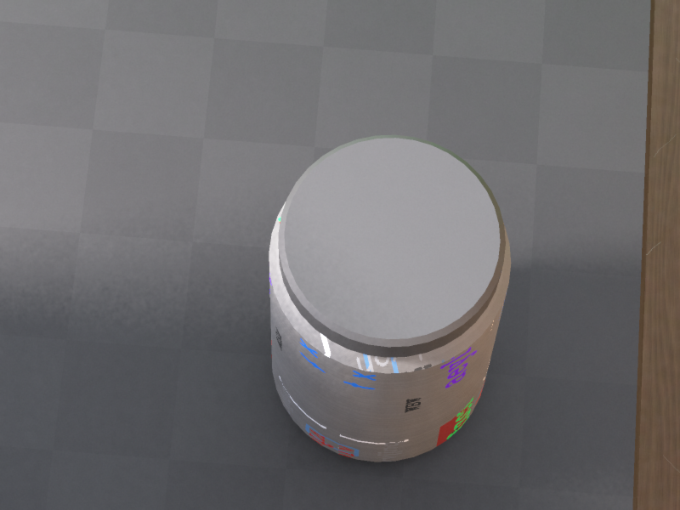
lens-to-jar @ (386, 296) distance (meters) ... 0.797
point (75, 376) camera depth (meters) ... 0.926
measured distance point (59, 355) to the jar @ (386, 296) (meters) ... 0.182
Euclidean distance point (41, 458) to point (660, 376) (meters) ... 0.735
camera range to point (660, 376) (meters) ... 1.575
point (59, 355) compared to point (382, 326), nearer ... point (382, 326)
distance between point (75, 376) and point (374, 263) (meters) ... 0.174
